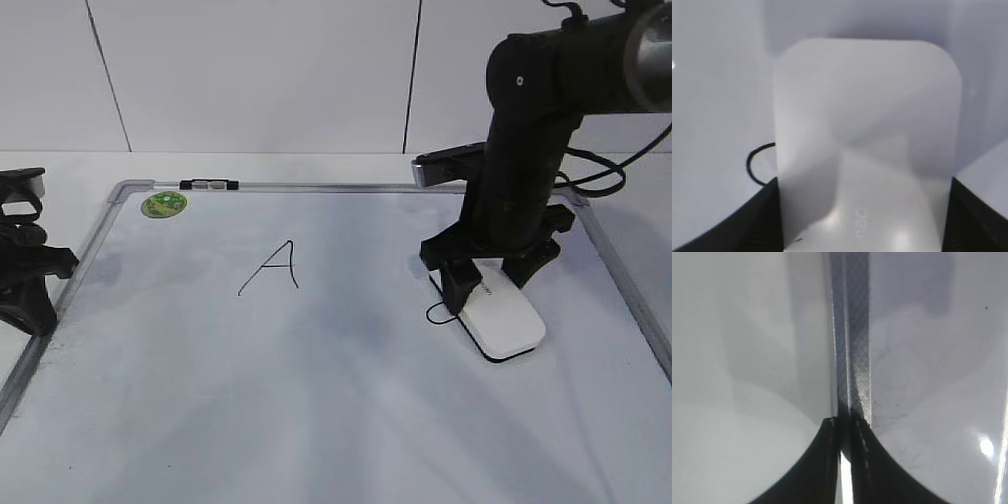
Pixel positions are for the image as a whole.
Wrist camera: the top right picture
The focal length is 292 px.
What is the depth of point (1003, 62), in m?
0.122
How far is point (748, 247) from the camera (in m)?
0.078
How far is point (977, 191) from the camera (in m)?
0.144
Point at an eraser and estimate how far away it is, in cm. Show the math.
Location: (866, 155)
Edge pixels: (777, 162), (952, 162)
Apparent span = 952 - 777 = 175 px
Actual span ≈ 6.2 cm
Distance = focal length × actual span / apparent span = 292 × 6.2 / 175 = 10.3 cm
